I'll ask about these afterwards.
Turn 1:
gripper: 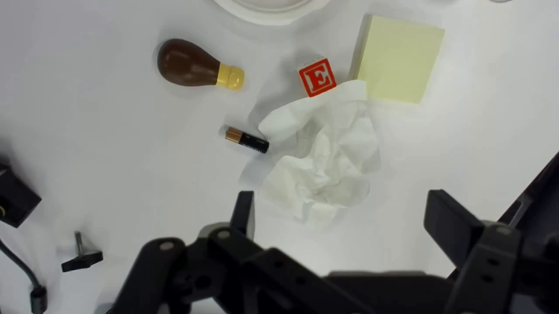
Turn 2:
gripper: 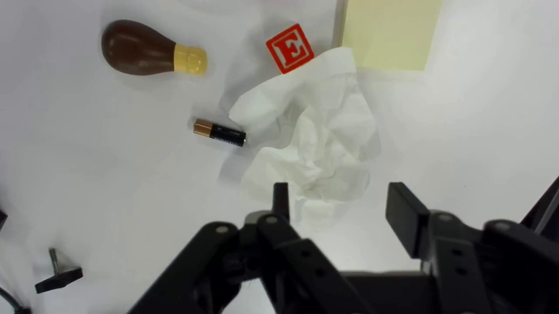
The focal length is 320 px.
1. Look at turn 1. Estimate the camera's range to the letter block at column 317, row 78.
Estimated at 306 millimetres.
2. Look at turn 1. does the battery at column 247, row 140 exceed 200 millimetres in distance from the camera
Yes.
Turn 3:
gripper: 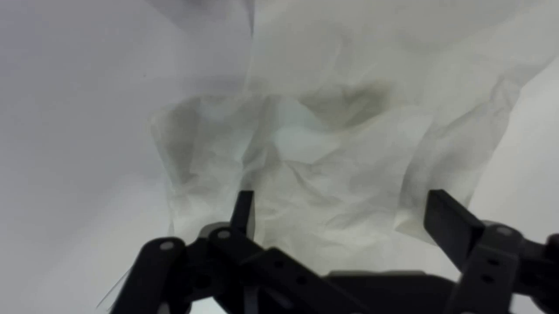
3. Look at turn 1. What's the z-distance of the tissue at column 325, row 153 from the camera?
It's roughly 365 millimetres from the lens.
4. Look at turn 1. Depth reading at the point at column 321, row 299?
Around 76 millimetres.
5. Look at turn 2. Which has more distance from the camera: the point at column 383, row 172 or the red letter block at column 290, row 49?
My answer is the point at column 383, row 172.
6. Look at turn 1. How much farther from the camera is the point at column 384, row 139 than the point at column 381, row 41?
58 millimetres, approximately.
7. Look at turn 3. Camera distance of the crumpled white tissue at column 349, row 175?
Its depth is about 154 millimetres.
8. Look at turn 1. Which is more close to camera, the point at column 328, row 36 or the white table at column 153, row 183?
Should be the point at column 328, row 36.
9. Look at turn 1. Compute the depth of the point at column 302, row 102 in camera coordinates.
Depth: 325 millimetres.
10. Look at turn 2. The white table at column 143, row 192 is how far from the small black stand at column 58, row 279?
135 millimetres
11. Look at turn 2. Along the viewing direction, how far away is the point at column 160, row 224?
Depth: 350 millimetres.
